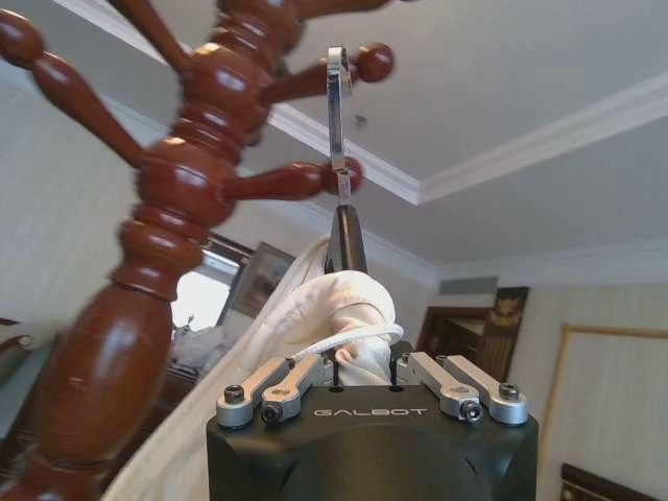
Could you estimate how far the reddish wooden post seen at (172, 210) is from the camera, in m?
Approximately 0.323 m

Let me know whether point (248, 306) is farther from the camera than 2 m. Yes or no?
Yes

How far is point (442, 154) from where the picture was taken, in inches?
Approximately 97.0 in

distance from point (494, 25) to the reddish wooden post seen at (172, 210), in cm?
Approximately 162.4 cm

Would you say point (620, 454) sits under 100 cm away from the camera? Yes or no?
No

